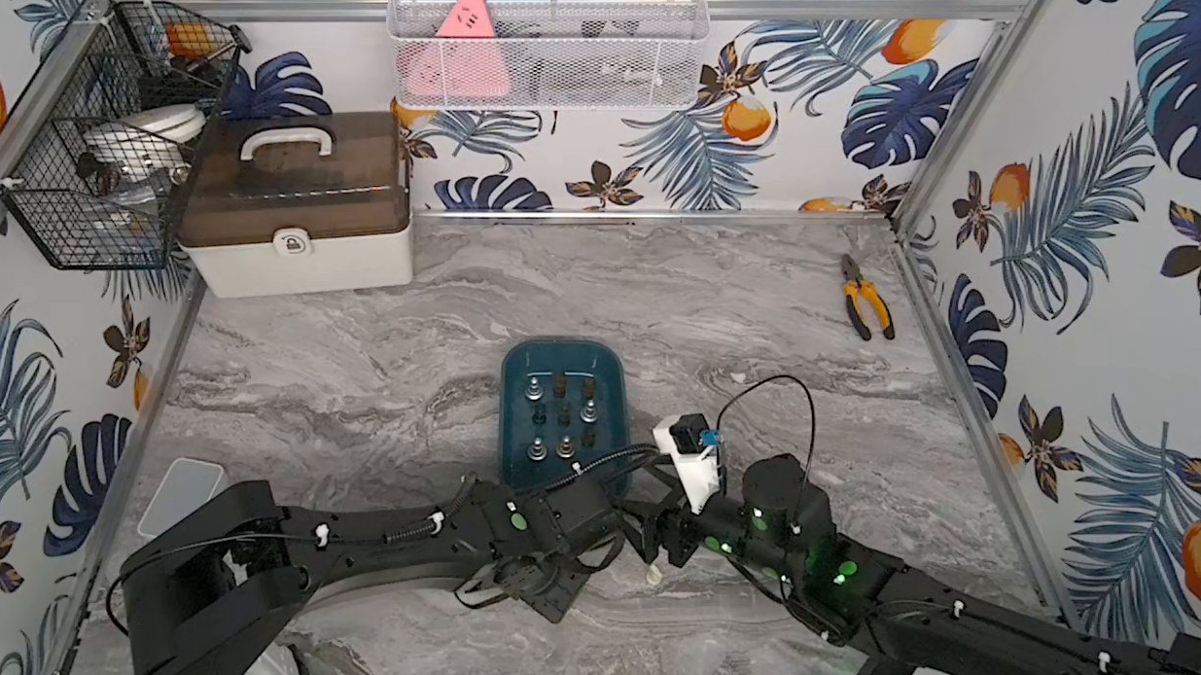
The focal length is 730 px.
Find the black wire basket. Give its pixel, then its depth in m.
(91, 158), 0.860 m
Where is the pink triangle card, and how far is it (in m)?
(466, 46), 0.942 m
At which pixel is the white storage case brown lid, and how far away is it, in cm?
(290, 202), 104.1 cm
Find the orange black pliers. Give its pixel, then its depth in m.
(858, 291), 1.132 m
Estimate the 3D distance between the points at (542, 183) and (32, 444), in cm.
80.9
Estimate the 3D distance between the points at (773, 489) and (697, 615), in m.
0.289
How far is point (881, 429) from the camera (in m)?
0.991
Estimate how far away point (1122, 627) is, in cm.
81.4
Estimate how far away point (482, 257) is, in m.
1.192
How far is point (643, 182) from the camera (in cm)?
122.4
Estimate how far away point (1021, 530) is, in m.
0.930
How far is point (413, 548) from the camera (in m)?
0.526
